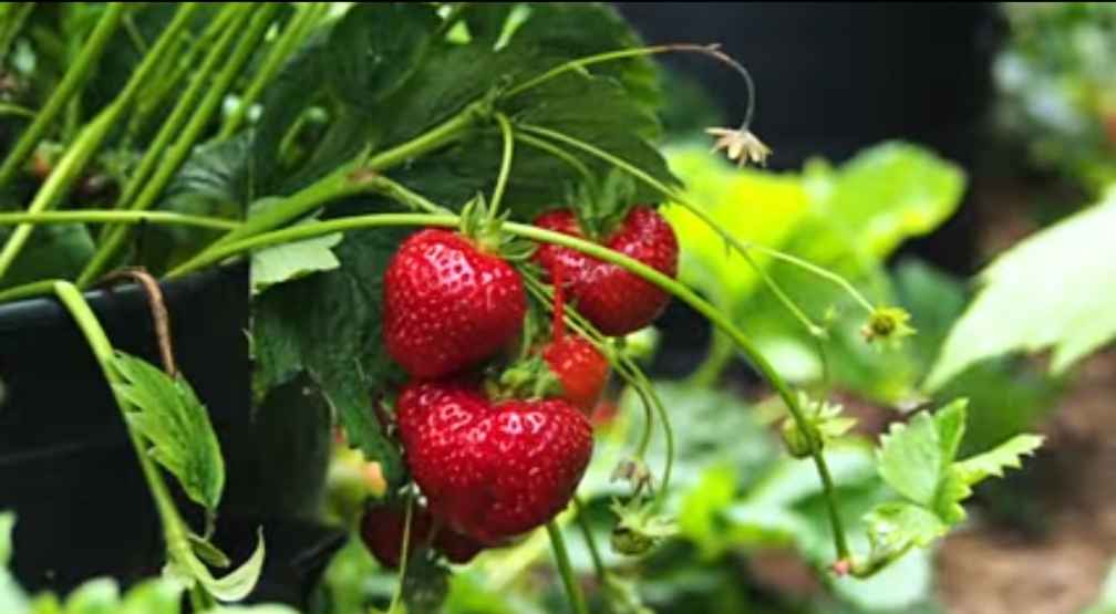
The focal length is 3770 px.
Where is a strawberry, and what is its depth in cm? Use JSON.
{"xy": [493, 456], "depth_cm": 79.1}
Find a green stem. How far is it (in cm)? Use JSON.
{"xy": [576, 246], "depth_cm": 78.4}
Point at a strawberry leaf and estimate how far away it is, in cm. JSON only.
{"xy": [173, 427], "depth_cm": 76.5}
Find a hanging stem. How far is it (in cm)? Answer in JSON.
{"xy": [703, 218], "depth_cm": 83.0}
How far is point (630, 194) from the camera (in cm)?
84.9
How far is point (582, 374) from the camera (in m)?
0.84
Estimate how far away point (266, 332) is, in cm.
85.4
